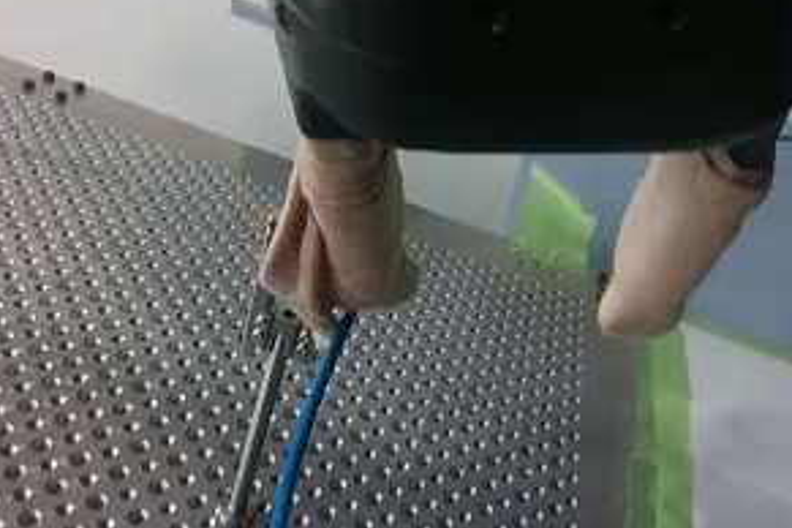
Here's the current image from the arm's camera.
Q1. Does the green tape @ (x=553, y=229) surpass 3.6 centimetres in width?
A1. Yes.

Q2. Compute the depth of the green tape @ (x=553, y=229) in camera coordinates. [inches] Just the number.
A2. 31.1

